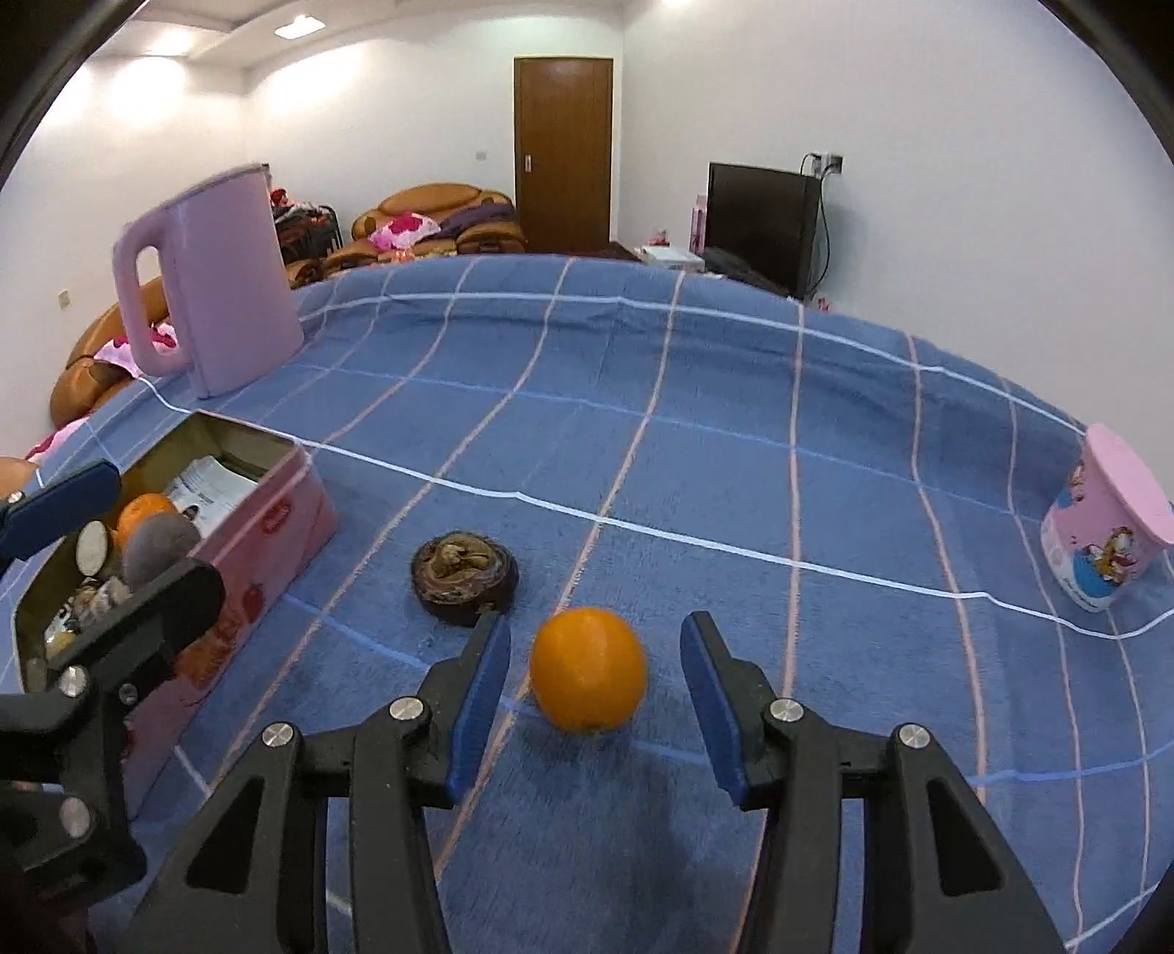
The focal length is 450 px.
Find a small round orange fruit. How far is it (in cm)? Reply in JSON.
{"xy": [588, 669], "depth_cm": 12.0}
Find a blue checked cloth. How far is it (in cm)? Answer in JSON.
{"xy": [734, 454], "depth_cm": 23.8}
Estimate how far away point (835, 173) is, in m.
1.029
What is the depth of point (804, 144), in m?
1.123
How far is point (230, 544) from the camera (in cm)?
13.4
